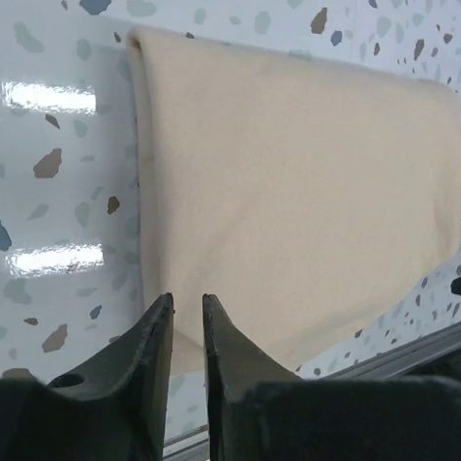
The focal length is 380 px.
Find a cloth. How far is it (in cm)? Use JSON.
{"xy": [301, 181], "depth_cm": 26.0}
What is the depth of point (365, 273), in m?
0.321
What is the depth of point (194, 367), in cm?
26.1
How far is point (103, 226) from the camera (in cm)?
26.1
